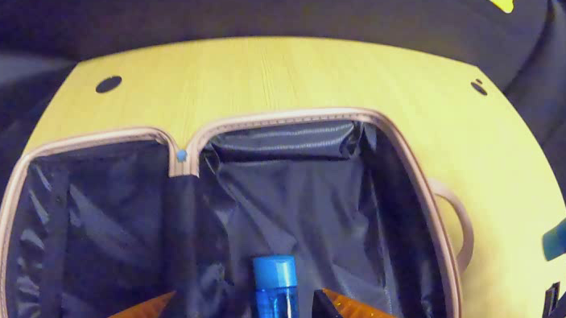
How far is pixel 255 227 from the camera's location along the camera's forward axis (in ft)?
0.816

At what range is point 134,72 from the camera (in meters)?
0.416

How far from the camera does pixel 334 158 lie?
0.994 feet

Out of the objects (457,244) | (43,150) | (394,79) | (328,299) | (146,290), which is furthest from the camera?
(394,79)

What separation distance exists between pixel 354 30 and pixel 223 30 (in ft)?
0.881

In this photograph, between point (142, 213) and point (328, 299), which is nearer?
point (328, 299)

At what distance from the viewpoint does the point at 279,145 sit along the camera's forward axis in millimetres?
281

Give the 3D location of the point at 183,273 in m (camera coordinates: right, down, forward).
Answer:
(-0.075, 0.099, 0.168)

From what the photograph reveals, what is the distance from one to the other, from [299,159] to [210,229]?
0.450ft

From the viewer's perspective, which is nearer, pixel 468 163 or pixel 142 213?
pixel 142 213

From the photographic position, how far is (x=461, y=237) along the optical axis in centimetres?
28.9

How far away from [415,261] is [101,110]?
0.514 meters

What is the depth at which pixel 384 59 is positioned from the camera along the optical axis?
49.6cm

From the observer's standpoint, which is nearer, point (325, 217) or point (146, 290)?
point (146, 290)

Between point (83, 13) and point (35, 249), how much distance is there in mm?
448

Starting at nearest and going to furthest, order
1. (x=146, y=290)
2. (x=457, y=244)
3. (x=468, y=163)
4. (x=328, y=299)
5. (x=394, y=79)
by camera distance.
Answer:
1. (x=328, y=299)
2. (x=146, y=290)
3. (x=457, y=244)
4. (x=468, y=163)
5. (x=394, y=79)

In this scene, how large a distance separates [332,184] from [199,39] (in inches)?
16.54

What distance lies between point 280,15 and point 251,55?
4.29 inches

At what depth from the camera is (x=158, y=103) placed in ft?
1.223

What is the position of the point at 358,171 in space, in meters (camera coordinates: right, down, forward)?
(0.090, 0.016, 0.297)

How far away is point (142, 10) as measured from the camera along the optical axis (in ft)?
1.104

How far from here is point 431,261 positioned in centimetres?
20.4

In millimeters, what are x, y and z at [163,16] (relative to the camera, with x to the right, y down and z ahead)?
(-203, -305, 368)
